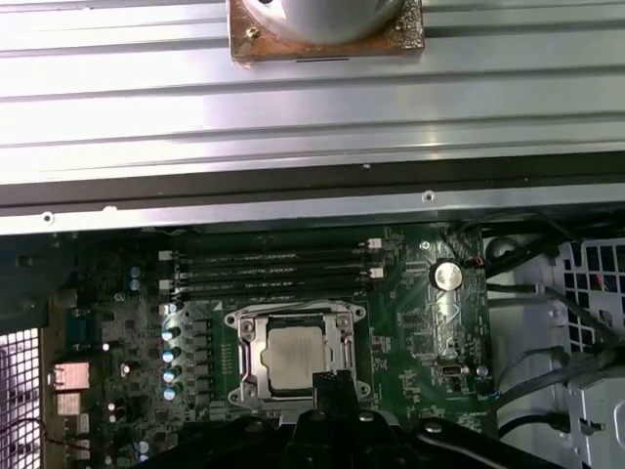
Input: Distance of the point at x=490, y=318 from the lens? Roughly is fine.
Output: Judging by eye, the point at x=490, y=318 is 0.30 m from the camera.
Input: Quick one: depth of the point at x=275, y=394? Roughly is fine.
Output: In this image, the depth of the point at x=275, y=394 is roughly 0.28 m.
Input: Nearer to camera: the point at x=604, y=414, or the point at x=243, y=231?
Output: When the point at x=604, y=414 and the point at x=243, y=231 are compared by distance to the camera, the closer is the point at x=604, y=414.
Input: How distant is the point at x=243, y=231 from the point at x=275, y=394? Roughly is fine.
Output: Between the point at x=275, y=394 and the point at x=243, y=231, the distance is 0.12 m.
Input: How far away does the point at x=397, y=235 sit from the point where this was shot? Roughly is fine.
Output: The point at x=397, y=235 has a depth from the camera of 0.29 m.
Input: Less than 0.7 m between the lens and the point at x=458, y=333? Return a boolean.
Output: True
